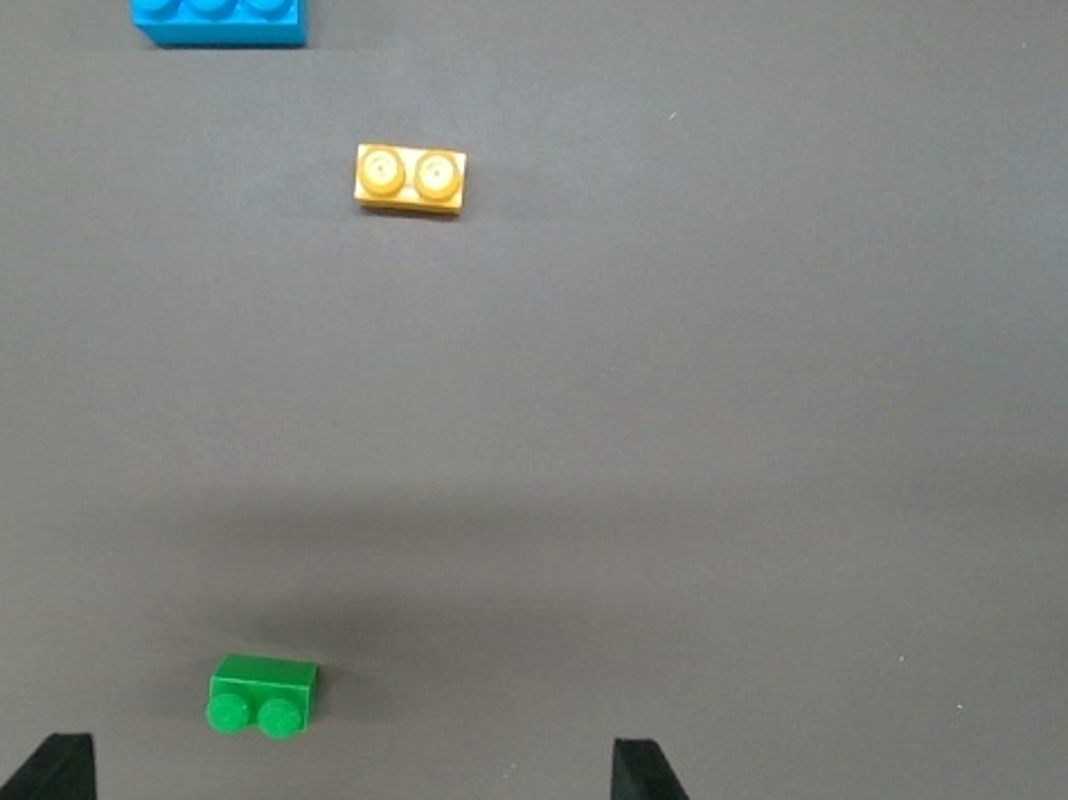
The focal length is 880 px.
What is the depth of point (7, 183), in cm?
53.6
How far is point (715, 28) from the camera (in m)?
0.522
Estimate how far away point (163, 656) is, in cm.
58.2
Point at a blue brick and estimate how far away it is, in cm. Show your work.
Location: (208, 1)
Edge pixels: (131, 3), (305, 3)
Apparent size = 305 - 131 = 174 px
Real size ≈ 9.5 cm
Depth = focal length * real size / apparent size = 880 * 9.5 / 174 = 48.0 cm
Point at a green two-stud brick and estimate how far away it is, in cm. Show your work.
Location: (267, 692)
Edge pixels: (209, 691), (312, 702)
Apparent size = sqrt((312 - 209)^2 + (702 - 691)^2) = 104 px
Real size ≈ 6.5 cm
Depth = focal length * real size / apparent size = 880 * 6.5 / 104 = 55.0 cm
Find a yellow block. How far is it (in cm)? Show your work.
Location: (402, 179)
Edge pixels: (358, 174), (463, 183)
Apparent size = sqrt((463 - 358)^2 + (183 - 174)^2) = 105 px
Real size ≈ 5.9 cm
Depth = focal length * real size / apparent size = 880 * 5.9 / 105 = 49.4 cm
